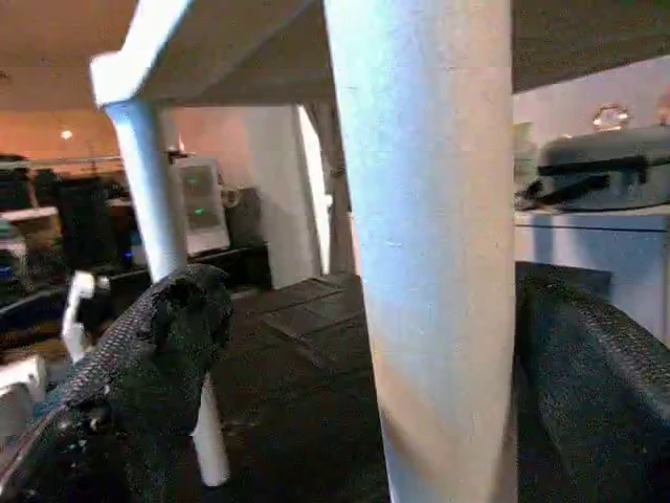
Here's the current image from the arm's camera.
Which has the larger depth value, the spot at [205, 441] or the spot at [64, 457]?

The spot at [205, 441].

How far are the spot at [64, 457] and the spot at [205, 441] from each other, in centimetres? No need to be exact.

37cm.

